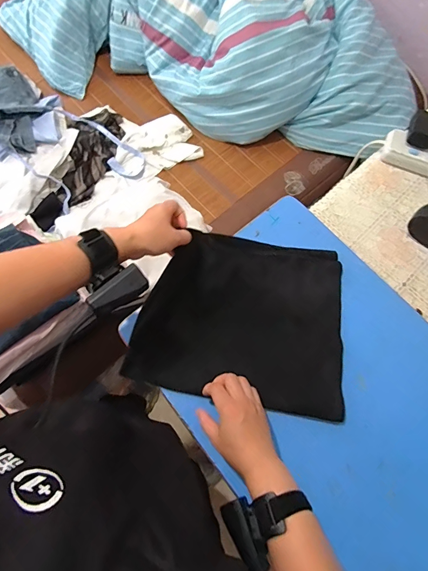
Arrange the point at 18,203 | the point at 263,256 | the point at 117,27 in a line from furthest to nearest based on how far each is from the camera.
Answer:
the point at 117,27
the point at 18,203
the point at 263,256

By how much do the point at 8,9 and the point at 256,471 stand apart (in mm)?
1604

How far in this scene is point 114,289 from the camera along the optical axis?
0.403 m

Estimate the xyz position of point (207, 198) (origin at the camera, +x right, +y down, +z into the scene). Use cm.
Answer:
(-2.2, -26.2, 106.5)

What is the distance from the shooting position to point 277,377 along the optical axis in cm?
55.8

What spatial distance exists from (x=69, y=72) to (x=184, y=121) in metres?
0.449

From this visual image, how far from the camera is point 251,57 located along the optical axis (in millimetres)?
927

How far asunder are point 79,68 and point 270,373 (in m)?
1.184

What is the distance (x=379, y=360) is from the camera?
61.1 cm

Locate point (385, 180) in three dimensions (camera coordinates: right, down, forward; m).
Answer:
(0.337, -0.208, 0.717)

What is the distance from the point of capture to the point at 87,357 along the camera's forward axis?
3.051 feet

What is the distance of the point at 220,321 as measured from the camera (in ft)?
1.906

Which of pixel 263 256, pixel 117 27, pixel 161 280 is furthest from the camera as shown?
pixel 117 27

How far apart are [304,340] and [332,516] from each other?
0.238 m

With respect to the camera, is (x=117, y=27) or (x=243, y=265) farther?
(x=117, y=27)

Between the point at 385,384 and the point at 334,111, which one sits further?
the point at 334,111

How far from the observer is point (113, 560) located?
0.199m

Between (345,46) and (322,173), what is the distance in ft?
1.209

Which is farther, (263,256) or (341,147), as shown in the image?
(341,147)

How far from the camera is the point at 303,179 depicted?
1.094 m

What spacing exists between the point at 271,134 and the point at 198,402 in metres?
0.894

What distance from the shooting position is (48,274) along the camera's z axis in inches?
14.06

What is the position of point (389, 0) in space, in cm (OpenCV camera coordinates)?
(56.0, -90.9, 109.8)
